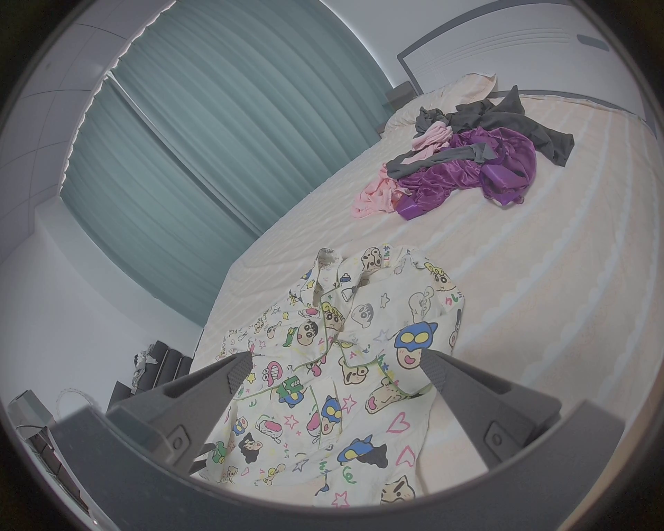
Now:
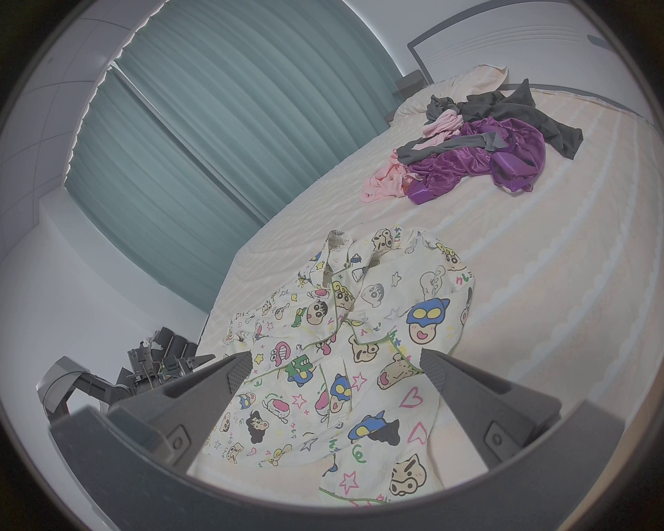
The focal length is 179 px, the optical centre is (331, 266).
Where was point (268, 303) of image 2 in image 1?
[260, 321]
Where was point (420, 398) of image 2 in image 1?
[407, 424]
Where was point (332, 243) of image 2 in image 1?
[322, 261]
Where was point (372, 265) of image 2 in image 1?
[362, 285]
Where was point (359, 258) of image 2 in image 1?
[348, 278]
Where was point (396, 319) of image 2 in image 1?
[384, 341]
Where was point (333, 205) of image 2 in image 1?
[325, 219]
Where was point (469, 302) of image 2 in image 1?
[458, 323]
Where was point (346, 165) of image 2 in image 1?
[337, 178]
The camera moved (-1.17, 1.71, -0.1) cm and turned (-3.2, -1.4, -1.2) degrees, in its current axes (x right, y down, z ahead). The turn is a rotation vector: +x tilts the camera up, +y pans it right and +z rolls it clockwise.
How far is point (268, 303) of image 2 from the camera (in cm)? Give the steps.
Same point in image 1: (260, 321)
Lens distortion: small
With the camera's turn undone = (260, 321) rotated by (3.2, 1.4, 1.2) degrees = (265, 308)
Parallax in y = 308 - 303 = 5 px, too small to triangulate
Estimated depth: about 47.3 cm
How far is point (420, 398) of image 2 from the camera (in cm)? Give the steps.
Same point in image 1: (407, 424)
Lens distortion: too large to triangulate
Estimated depth: about 13.2 cm
